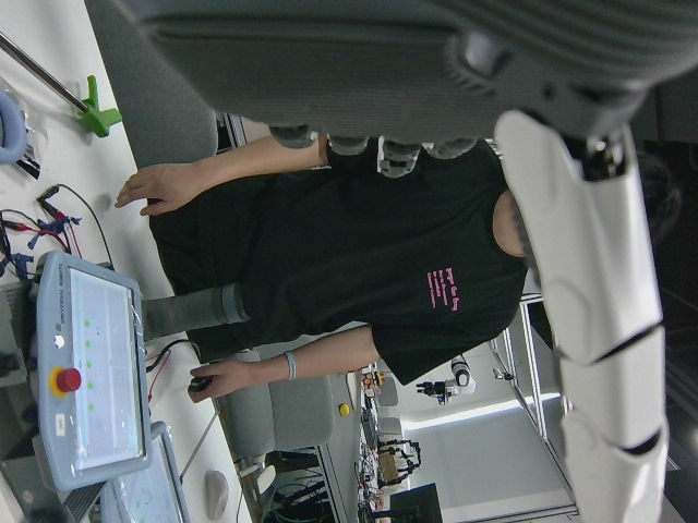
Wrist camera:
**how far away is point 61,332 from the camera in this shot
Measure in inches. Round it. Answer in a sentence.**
From the viewpoint of this photo, point 61,332 is 23 in away.

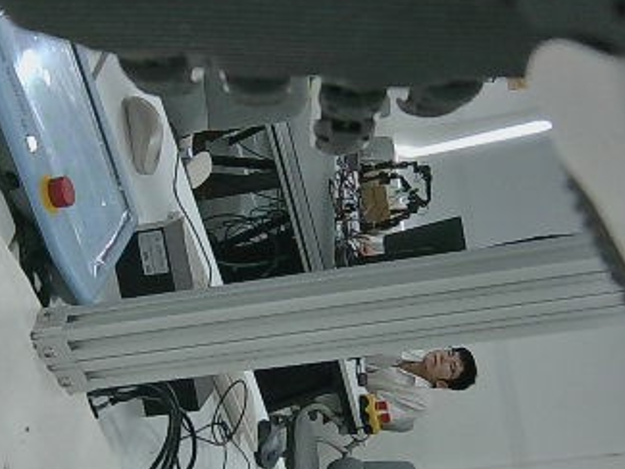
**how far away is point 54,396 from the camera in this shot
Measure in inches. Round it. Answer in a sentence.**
From the viewpoint of this photo, point 54,396 is 25 in away.

